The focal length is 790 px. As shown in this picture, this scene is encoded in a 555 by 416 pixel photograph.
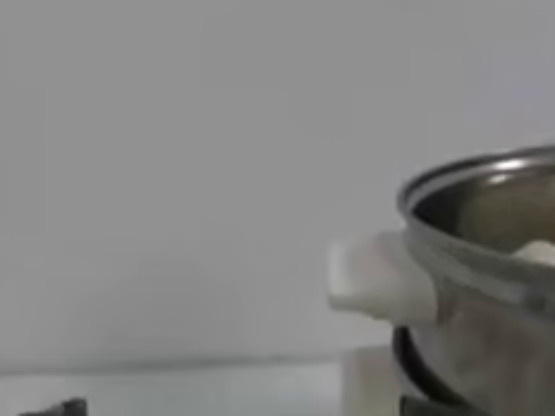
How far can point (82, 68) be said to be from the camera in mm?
654

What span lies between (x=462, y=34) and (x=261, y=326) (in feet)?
0.994

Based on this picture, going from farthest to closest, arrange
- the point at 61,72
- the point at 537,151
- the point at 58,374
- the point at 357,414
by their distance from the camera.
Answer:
1. the point at 58,374
2. the point at 61,72
3. the point at 537,151
4. the point at 357,414

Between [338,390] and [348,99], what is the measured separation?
0.244 metres

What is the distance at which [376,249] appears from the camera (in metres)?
0.365

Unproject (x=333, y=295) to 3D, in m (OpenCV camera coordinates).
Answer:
(0.023, 0.037, 0.337)

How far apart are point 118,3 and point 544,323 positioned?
47.7 centimetres

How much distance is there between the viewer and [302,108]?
66.7 cm

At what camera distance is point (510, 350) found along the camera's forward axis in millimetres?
290

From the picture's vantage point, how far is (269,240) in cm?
69.6

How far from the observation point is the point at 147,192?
0.682m

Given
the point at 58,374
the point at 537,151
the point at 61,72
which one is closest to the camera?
the point at 537,151

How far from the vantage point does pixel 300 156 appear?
677mm

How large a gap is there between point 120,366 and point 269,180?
22.4cm

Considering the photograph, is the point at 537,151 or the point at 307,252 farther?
the point at 307,252

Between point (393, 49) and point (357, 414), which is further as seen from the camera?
point (393, 49)

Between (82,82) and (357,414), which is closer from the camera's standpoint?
(357,414)

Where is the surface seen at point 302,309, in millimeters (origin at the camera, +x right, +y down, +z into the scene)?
(21, 92, 713)

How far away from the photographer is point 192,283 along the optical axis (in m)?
0.705

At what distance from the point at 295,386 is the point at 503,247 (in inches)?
10.85

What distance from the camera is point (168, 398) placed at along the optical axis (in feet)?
2.162

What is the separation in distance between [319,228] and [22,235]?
0.265 metres

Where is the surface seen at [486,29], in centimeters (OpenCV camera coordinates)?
(16.6, -14.3, 65.3)
